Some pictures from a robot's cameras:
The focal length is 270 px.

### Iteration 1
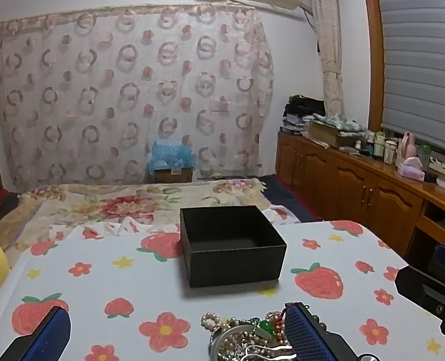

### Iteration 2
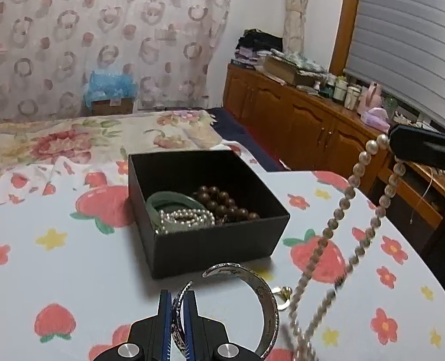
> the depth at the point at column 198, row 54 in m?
1.99
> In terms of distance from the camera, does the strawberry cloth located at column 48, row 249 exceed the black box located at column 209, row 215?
No
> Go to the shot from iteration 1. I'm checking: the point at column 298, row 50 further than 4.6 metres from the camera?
No
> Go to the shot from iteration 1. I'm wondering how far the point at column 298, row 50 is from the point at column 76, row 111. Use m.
2.02
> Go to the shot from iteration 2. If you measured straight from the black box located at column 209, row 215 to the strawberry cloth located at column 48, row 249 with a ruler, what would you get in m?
0.17
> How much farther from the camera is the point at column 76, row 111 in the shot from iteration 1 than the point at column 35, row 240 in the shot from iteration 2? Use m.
1.63
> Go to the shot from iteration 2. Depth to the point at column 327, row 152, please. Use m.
1.49
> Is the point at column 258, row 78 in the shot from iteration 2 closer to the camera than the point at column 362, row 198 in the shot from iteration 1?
No
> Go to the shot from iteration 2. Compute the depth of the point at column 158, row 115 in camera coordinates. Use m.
1.33
